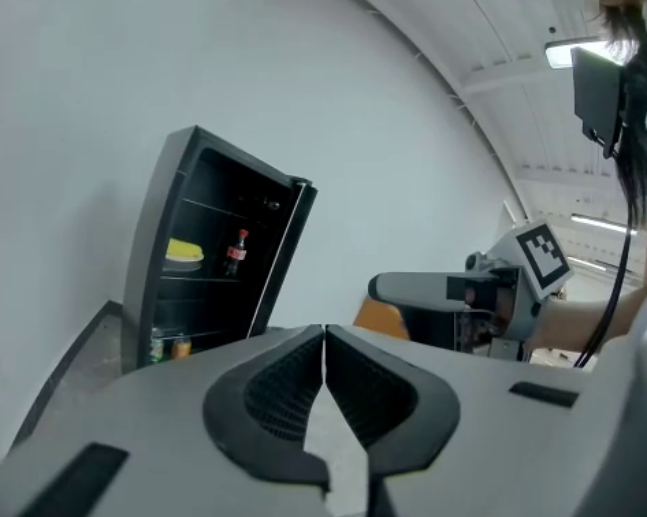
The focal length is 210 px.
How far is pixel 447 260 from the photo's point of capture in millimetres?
2135

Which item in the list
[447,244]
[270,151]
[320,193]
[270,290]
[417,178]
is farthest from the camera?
[447,244]

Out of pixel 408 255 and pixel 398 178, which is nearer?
pixel 398 178

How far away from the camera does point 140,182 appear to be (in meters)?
0.754

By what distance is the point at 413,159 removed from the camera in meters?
1.510

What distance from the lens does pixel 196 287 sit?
773mm

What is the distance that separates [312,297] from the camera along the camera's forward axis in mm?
1522

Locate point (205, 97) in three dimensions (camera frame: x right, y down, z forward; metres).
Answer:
(-0.645, -0.836, 0.807)

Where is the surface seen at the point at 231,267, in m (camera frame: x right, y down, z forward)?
(-0.306, 0.036, 0.666)

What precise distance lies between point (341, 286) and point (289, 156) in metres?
1.010

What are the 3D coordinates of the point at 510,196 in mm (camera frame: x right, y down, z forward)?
(3117, -901, 2612)

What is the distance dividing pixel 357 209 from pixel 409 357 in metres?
1.425

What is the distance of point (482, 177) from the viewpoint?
2.058m

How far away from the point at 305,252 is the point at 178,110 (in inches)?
44.73

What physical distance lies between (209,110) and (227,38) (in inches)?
18.44

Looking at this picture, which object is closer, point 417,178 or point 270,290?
point 270,290

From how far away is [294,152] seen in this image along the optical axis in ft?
3.680

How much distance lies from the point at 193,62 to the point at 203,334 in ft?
4.433

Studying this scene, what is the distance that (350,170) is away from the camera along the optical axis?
1310 millimetres

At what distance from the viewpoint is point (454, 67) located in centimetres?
125.2

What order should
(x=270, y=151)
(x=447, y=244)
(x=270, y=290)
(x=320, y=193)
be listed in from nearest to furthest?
1. (x=270, y=290)
2. (x=270, y=151)
3. (x=320, y=193)
4. (x=447, y=244)

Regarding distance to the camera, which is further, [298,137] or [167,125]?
[298,137]

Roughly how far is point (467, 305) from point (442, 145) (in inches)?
82.30
